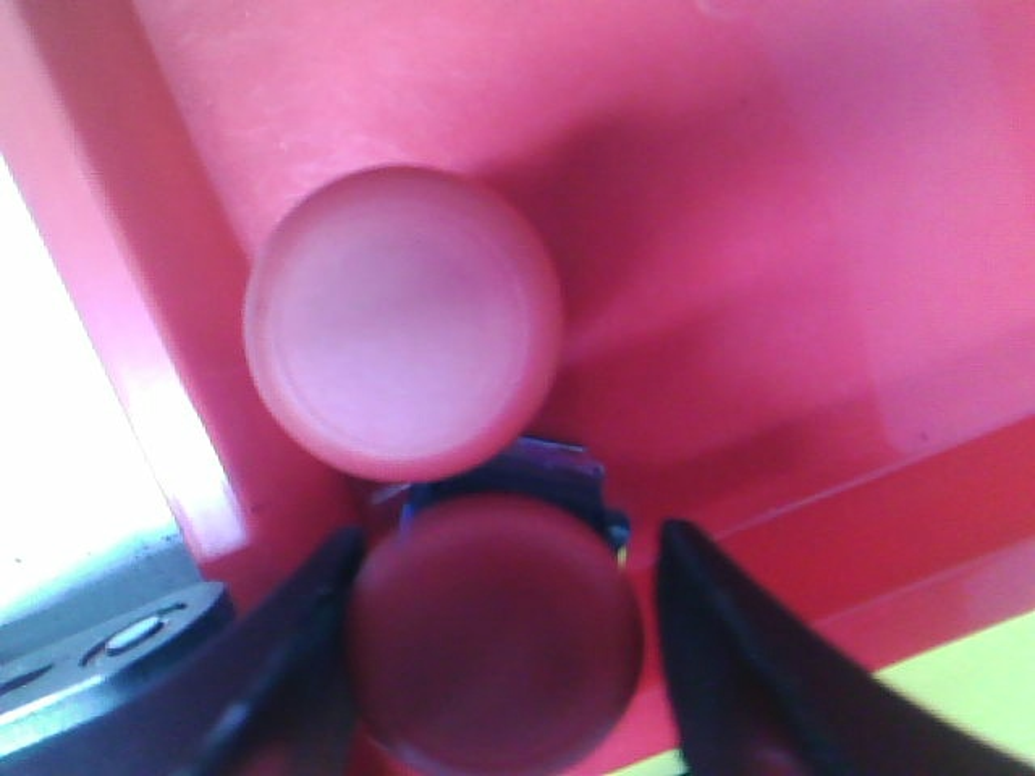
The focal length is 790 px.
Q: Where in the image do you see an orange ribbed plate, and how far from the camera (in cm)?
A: not in the image
Q: Give a pixel on a red tray, and its distance along the optical axis in cm.
A: (777, 210), 17 centimeters
Q: Tell me how wide the red button seen at (405, 320) is. Give it in cm. Round it. Just the number.
A: 4
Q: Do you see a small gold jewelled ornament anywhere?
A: no
